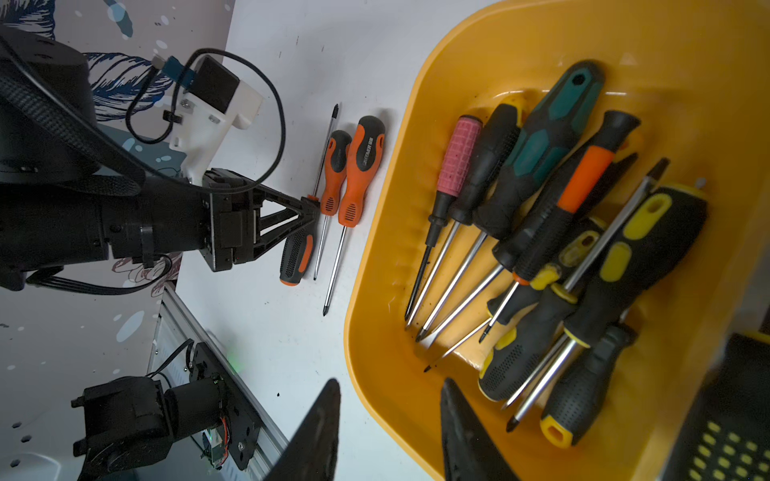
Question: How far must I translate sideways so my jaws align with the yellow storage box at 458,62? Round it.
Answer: right: 5 centimetres

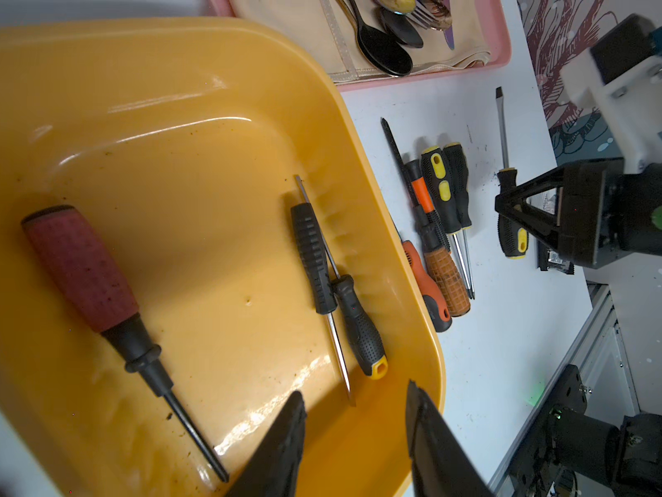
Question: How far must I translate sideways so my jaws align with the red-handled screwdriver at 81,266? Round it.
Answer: left: 12 centimetres

